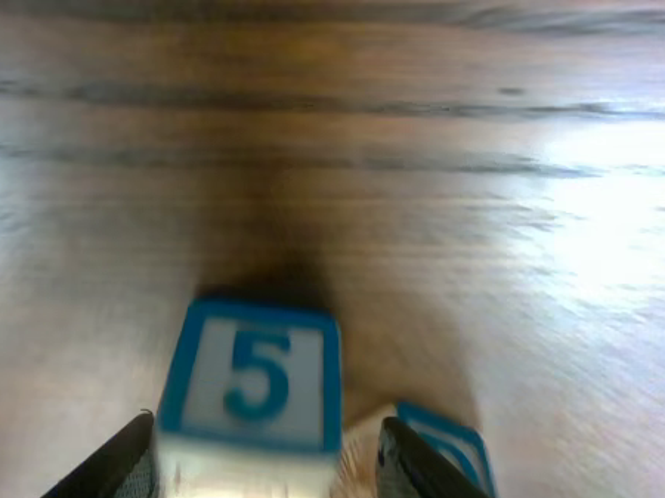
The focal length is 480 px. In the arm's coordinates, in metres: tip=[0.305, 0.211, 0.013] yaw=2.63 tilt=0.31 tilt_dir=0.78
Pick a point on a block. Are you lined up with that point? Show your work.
Block: pixel (249, 430)
Where the gripper would land: (265, 440)
Gap right in the image ≈ -0.002 m
Gap up in the image ≈ 0.020 m
Image right, in the arm's axes = (cos(yaw), sin(yaw)) = (cos(2.63), sin(2.63)) = (-0.872, 0.490)
Image up, in the arm's axes = (-sin(yaw), cos(yaw)) = (-0.490, -0.872)
Move = gap right × image right + gap up × image up = -0.002 × (-0.872, 0.490) + 0.020 × (-0.490, -0.872) = (-0.008, -0.018) m
Goal = tip + move = (0.305, 0.211) + (-0.008, -0.018) = (0.297, 0.193) m
Distance to move = √((-0.008)² + (-0.018)²) = 0.01970 m
Lined up (within 0.02 m)? 0.01970 < 0.02, so yes
